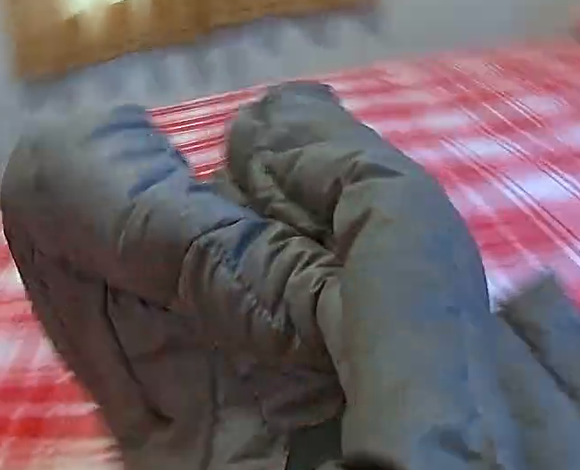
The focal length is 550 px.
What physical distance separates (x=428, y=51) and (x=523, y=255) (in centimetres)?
197.3

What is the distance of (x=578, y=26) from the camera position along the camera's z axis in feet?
4.068

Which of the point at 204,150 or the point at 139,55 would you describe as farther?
the point at 139,55

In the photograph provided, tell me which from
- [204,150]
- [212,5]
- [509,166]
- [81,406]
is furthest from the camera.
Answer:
[212,5]

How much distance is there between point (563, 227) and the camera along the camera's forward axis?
505 mm

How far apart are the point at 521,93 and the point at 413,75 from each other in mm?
315

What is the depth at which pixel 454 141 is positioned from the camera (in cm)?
78.0

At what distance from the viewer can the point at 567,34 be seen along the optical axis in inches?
84.76

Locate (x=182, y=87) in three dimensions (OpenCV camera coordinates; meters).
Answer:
(-0.476, -0.628, 2.288)

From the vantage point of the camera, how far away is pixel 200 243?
15.2 cm

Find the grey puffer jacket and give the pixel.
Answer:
[291,264]

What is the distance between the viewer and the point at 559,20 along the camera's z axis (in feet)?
7.014

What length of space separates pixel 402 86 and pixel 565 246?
727 millimetres

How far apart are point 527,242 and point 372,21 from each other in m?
1.915

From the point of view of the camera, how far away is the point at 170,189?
165mm

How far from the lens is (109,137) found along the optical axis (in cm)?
17.5

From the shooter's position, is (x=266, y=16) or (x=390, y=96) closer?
(x=390, y=96)

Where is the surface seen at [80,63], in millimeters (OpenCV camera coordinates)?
(-914, -715, 2149)
